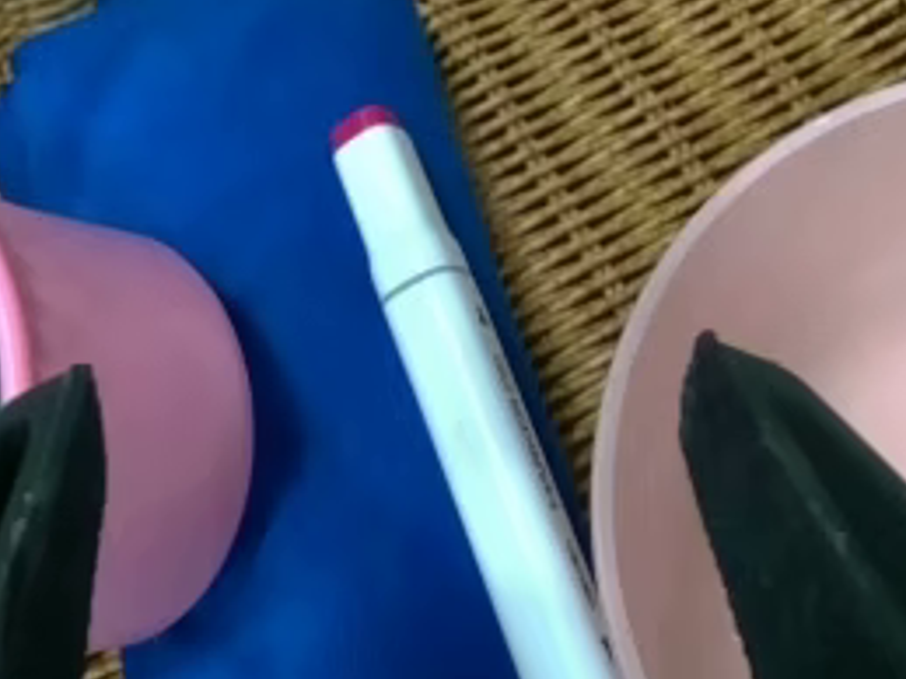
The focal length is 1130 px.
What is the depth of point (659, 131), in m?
0.26
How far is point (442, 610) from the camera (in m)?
0.20
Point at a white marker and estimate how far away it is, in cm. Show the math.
Location: (435, 309)
Edge pixels: (474, 547), (566, 513)
Size in the image = √((566 − 474)² + (547 − 513)²) = 98 px
Real size ≈ 1.7 cm
Depth = focal length × real size / size in the image = 1130 × 1.7 / 98 = 19.6 cm
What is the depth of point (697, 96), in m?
0.26
